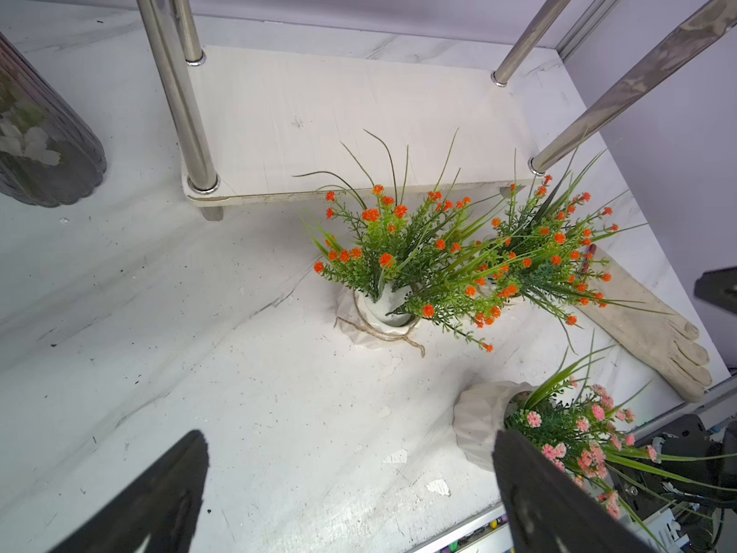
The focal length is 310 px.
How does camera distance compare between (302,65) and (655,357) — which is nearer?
(302,65)

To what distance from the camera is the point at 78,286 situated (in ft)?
1.00

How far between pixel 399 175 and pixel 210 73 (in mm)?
249

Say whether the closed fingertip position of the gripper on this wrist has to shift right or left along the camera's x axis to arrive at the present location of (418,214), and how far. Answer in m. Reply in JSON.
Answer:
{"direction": "right", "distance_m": 0.049}

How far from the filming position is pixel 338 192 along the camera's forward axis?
360 millimetres

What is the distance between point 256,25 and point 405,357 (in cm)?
53.0

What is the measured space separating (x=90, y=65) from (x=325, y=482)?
0.55 metres

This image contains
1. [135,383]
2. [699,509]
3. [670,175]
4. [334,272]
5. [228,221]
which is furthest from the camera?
[670,175]

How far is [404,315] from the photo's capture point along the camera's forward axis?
333 mm

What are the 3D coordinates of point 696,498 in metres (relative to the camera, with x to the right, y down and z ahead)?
(0.396, 0.251, 0.393)

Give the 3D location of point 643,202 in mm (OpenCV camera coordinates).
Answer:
(576, -145, 670)

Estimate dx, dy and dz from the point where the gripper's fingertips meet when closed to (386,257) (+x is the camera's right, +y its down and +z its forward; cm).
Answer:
(1.5, -6.1, 10.9)

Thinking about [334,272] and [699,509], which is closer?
[334,272]

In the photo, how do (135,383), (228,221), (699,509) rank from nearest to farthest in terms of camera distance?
1. (135,383)
2. (228,221)
3. (699,509)

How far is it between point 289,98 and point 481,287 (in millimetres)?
308

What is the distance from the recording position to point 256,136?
34.7 centimetres

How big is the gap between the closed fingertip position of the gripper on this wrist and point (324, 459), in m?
0.27

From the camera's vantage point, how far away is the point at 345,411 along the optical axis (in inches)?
13.69

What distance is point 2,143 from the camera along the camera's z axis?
24.7 centimetres

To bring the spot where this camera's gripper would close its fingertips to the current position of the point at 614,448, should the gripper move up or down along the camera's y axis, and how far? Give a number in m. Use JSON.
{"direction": "down", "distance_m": 0.082}

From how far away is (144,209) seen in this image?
1.141 feet

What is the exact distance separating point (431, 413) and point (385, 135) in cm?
33.2

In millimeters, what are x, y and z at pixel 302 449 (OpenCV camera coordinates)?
(-70, 169, 323)

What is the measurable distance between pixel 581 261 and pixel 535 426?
0.509 feet

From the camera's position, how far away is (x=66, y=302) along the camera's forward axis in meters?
0.30

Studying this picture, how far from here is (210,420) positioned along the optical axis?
0.31 m

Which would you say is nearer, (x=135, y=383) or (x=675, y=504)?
(x=135, y=383)
